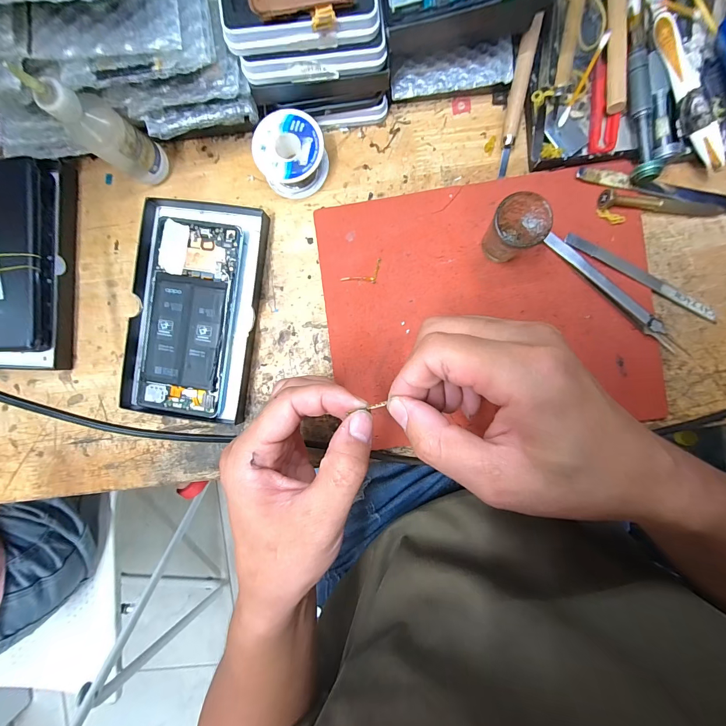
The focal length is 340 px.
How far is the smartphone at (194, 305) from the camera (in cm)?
28.0
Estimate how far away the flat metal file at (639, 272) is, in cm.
26.0
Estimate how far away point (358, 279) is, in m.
0.272
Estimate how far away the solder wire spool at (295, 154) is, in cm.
26.6
